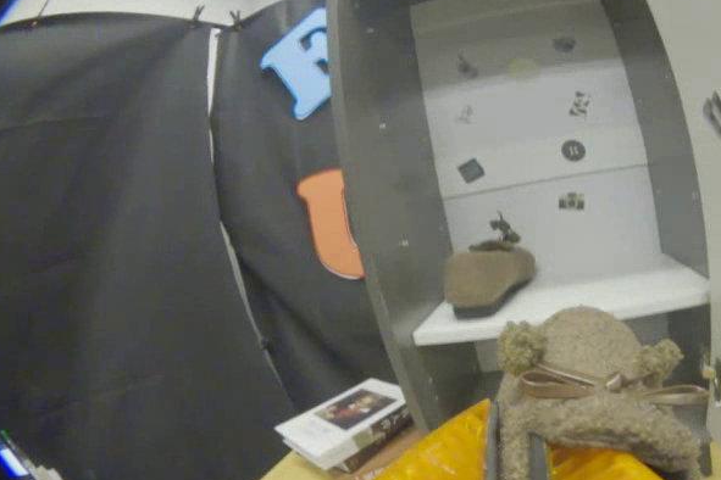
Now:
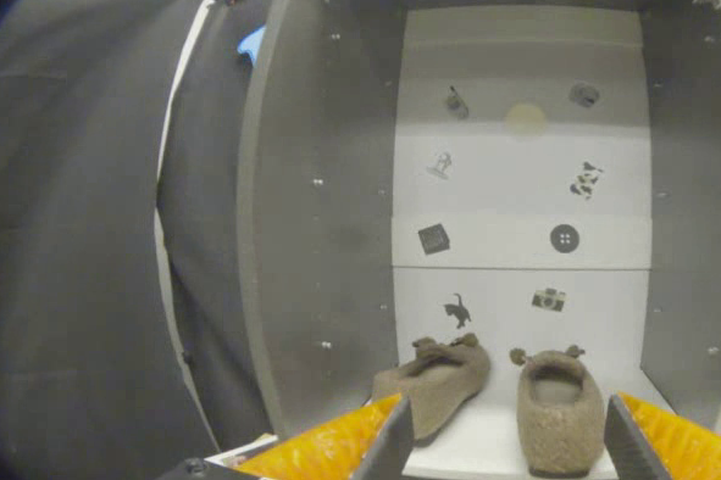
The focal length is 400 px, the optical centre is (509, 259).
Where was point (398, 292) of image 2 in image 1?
[450, 220]
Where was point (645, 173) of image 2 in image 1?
[626, 91]
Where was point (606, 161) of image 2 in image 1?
[592, 87]
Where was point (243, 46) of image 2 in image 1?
[265, 62]
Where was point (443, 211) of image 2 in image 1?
[474, 148]
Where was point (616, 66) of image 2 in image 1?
[583, 16]
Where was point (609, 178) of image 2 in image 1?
[597, 100]
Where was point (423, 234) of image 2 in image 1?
[462, 168]
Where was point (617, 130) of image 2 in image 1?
[596, 64]
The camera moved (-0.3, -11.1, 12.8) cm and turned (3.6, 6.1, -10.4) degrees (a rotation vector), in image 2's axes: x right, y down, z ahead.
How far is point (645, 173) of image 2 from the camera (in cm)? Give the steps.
Match in image 1: (626, 91)
Lens distortion: too large to triangulate
Depth ≈ 50.4 cm
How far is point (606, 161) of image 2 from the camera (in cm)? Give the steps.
Match in image 1: (592, 87)
Lens distortion: too large to triangulate
Depth ≈ 50.6 cm
